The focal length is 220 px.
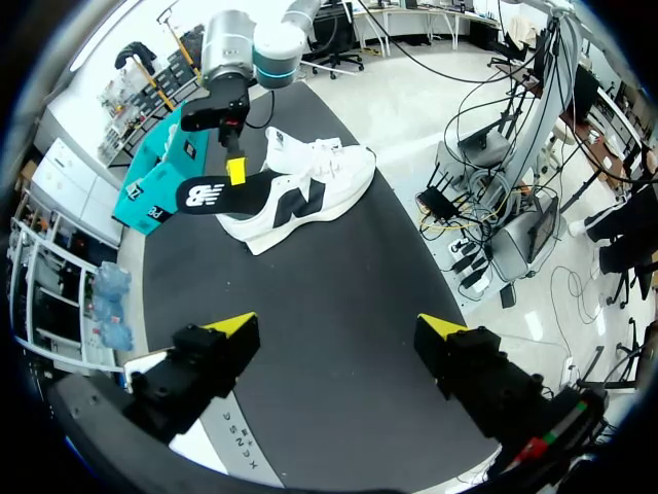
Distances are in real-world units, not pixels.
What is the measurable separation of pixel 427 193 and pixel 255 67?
0.984m

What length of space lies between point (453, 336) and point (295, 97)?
0.753 meters

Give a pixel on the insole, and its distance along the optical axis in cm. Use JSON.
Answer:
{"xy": [221, 191], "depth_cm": 28.9}

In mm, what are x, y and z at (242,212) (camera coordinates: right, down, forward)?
(-141, -46, 310)

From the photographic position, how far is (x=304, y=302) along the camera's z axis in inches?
13.18

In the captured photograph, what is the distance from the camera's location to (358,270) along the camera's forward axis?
1.102ft

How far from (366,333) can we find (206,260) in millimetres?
359

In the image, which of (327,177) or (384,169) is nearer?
(327,177)

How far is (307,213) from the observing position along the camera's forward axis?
360mm

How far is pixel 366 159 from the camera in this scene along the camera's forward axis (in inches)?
14.04

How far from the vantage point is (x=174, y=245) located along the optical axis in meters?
0.460

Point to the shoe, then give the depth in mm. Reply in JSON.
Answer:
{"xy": [309, 197], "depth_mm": 338}

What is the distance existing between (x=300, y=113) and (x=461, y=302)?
964 mm

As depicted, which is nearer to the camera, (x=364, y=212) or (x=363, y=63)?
(x=364, y=212)

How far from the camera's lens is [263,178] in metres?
0.314

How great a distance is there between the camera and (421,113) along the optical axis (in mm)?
1488

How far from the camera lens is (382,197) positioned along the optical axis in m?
0.375

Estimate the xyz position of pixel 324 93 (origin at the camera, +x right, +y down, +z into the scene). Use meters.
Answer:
(-0.098, -1.566, 1.888)
